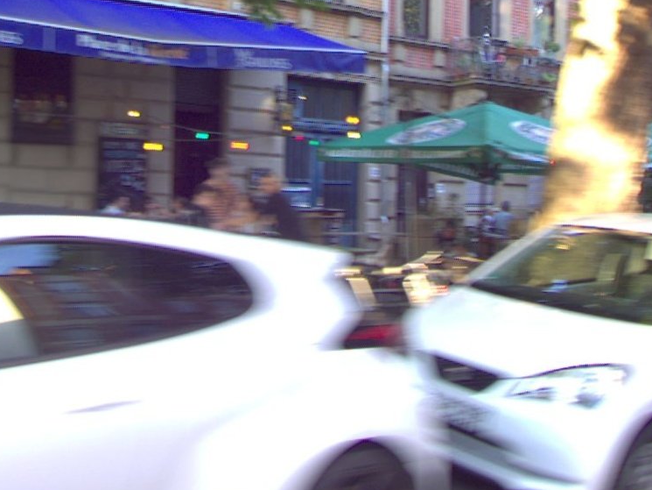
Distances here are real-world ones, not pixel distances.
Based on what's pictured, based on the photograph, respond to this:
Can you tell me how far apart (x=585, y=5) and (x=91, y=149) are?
974 centimetres

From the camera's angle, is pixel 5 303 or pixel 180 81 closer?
pixel 5 303

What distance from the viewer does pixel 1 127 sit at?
13.8m

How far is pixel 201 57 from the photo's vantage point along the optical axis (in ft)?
43.6

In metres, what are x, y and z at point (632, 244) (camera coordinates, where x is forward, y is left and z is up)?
(6.64, -2.19, 0.01)

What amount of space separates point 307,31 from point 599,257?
34.2 ft

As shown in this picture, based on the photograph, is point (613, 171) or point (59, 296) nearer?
point (59, 296)

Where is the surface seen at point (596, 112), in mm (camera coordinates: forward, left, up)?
(7201, -2117, 1019)

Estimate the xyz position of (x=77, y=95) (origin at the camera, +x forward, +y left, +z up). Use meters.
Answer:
(14.63, 4.37, 2.52)

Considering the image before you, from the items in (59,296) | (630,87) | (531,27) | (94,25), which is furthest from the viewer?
(531,27)

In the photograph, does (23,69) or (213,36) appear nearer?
(213,36)

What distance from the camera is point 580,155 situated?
722 centimetres

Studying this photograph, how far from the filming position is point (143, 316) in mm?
2896

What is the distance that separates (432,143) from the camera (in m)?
12.8

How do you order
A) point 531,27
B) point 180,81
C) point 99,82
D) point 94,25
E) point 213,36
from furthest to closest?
point 531,27 > point 180,81 > point 99,82 > point 213,36 > point 94,25

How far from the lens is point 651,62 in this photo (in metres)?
7.37

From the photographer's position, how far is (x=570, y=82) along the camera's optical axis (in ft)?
24.0

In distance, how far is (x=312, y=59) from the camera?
14.6 m

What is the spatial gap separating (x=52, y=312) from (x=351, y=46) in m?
12.9

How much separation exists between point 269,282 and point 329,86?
17097 millimetres

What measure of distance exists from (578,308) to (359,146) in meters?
9.52

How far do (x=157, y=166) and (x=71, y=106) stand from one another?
199 centimetres

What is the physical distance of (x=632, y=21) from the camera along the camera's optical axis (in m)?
7.12
